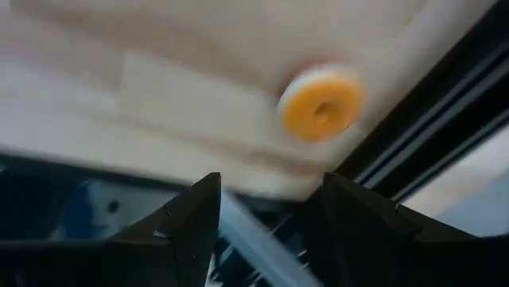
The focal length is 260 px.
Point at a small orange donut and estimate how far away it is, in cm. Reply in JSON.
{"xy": [320, 102], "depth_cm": 16.2}
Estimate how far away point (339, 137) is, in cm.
20.6
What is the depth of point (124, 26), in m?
0.13
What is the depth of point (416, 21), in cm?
14.5
